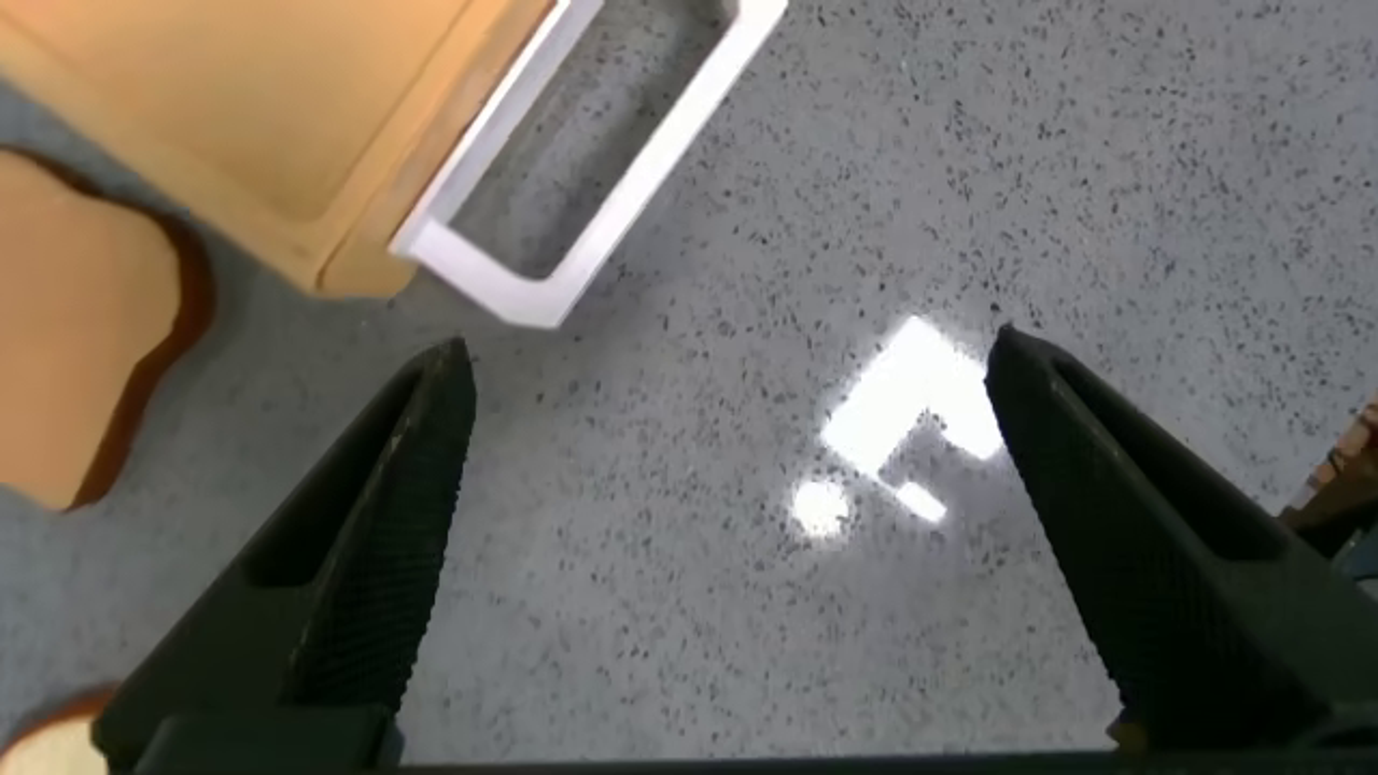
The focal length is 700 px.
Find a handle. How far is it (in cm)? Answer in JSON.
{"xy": [664, 158], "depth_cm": 22.9}
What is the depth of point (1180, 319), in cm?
28.5
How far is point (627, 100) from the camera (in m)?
0.27
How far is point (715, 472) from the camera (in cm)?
28.4
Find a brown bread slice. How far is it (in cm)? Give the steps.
Pixel: (78, 323)
Edges: (107, 199), (107, 491)
Apparent size = 491 − 199 = 292 px
Physical size ≈ 11.2 cm
Depth = focal length × physical size / apparent size = 700 × 11.2 / 292 = 26.8 cm
